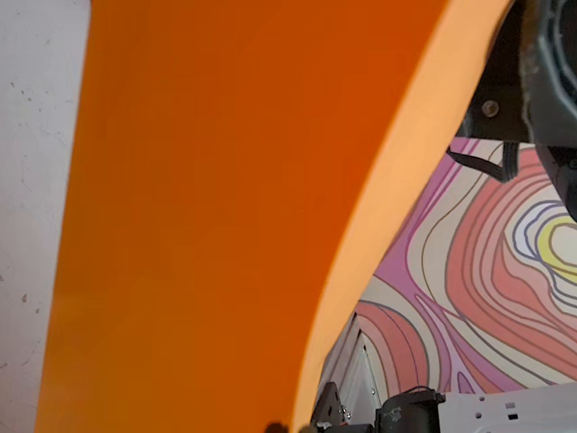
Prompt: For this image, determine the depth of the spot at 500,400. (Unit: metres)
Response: 0.435 m

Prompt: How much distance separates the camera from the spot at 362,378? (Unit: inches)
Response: 29.4 in

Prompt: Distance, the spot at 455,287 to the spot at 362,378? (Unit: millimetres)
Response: 202 mm

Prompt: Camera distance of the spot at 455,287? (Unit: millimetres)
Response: 734 mm

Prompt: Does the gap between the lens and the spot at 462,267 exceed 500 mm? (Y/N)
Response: Y

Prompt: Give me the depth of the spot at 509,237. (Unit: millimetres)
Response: 694 mm

